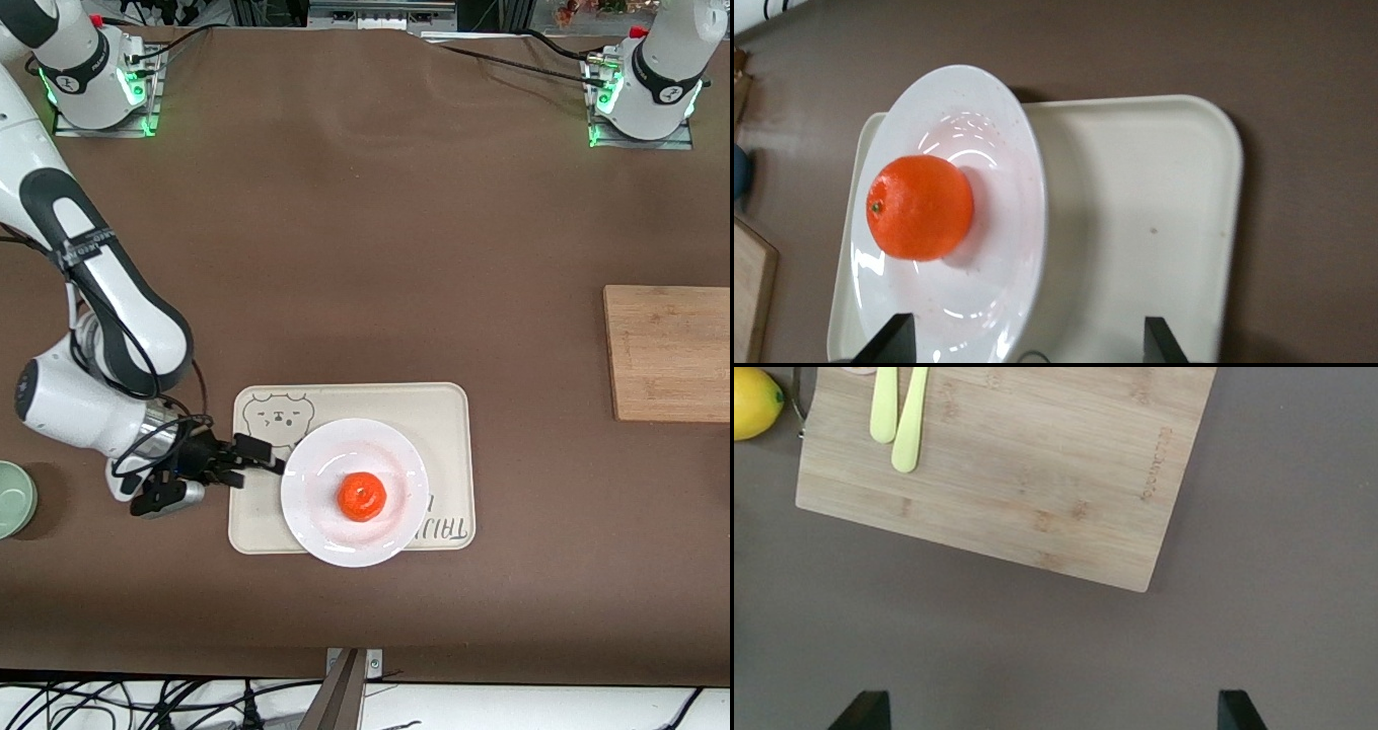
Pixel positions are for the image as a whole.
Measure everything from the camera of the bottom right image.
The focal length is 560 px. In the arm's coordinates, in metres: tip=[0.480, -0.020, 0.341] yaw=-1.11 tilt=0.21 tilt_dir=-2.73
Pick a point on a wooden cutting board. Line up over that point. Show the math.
Wooden cutting board: at (1044, 429)
Spot straight below the gripper: (1081, 451)
Offset right in the image ≈ -0.032 m
Offset up in the image ≈ 0.020 m
Image right, in the arm's axes = (cos(yaw), sin(yaw)) = (cos(-1.11), sin(-1.11)) = (0.445, -0.896)
Image up, in the arm's axes = (-sin(yaw), cos(yaw)) = (0.896, 0.445)
Move = offset right × image right + offset up × image up = -0.032 × (0.445, -0.896) + 0.020 × (0.896, 0.445) = (0.004, 0.038) m
Target = tip + move = (0.480, -0.020) + (0.004, 0.038) = (0.484, 0.018) m
Length of the move = √(0.004² + 0.038²) = 0.038 m
Lined up already (within 0.02 m)? 0.038 ≥ 0.02, so no
